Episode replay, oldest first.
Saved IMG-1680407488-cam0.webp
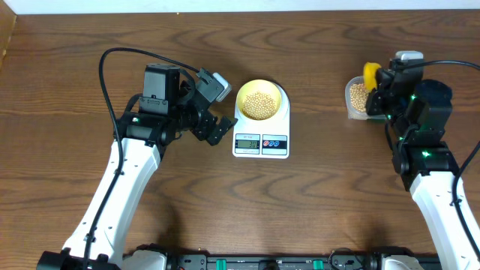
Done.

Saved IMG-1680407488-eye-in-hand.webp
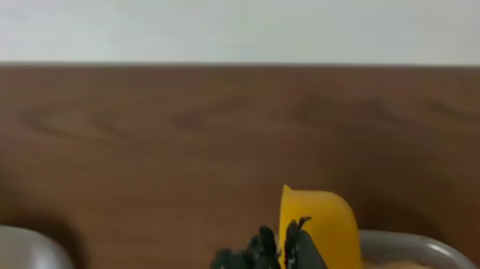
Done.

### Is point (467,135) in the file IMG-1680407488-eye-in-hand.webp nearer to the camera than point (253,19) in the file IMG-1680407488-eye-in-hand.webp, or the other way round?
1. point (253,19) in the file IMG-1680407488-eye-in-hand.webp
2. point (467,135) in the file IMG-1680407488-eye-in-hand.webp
2

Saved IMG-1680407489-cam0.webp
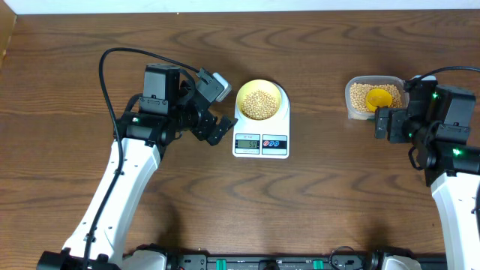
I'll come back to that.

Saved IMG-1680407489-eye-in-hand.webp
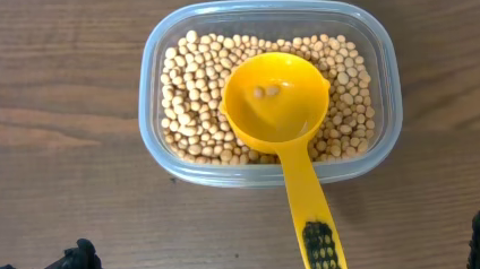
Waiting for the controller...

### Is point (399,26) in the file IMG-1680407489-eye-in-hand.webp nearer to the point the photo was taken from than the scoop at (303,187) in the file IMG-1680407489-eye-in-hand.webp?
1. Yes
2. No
2

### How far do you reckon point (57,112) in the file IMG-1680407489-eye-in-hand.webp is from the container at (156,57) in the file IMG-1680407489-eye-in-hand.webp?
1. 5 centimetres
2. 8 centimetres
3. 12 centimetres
3

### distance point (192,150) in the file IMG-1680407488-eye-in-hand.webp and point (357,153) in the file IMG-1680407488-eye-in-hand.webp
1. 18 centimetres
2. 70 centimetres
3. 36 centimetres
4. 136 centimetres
1

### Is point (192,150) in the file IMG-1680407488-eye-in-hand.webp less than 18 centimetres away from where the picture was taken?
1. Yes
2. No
2

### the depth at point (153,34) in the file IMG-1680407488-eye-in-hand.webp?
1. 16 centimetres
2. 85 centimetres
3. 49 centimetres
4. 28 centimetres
3

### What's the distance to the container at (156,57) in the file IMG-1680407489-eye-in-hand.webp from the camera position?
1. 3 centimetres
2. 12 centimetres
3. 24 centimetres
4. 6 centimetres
3

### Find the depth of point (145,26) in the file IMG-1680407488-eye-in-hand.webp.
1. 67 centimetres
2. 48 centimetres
2

